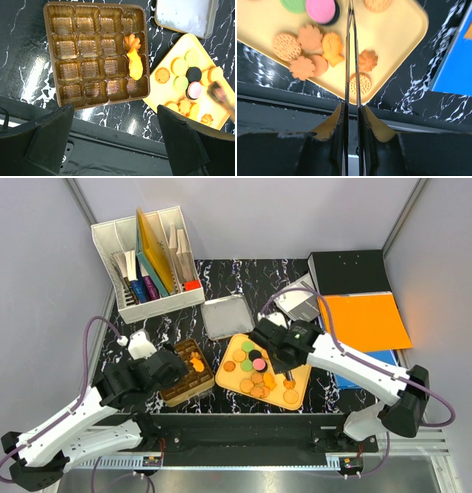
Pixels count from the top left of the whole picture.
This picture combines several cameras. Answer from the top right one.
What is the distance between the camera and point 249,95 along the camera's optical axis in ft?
0.99

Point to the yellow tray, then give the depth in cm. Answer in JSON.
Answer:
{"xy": [398, 44], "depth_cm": 27.9}

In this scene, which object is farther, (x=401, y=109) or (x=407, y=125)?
(x=407, y=125)

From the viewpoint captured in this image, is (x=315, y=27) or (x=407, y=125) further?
(x=407, y=125)

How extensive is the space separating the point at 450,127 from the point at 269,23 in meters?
0.51

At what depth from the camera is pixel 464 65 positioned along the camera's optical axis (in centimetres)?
30.8

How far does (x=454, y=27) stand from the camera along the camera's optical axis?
0.28 meters

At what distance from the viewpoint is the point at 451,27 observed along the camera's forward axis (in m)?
0.28

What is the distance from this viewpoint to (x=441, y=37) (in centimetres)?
28.9

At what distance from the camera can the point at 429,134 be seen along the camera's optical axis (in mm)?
34

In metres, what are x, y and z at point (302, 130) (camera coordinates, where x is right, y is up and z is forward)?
(-0.127, -0.096, 0.339)

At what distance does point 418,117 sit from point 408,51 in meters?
0.20

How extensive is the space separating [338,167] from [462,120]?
0.47 m

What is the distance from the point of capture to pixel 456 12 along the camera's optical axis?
270mm

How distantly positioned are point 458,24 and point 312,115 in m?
0.36

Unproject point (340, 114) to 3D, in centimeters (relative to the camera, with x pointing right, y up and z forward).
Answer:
(-1.2, -1.9, 11.2)

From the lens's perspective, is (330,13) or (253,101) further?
(253,101)

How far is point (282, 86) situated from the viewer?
0.29m
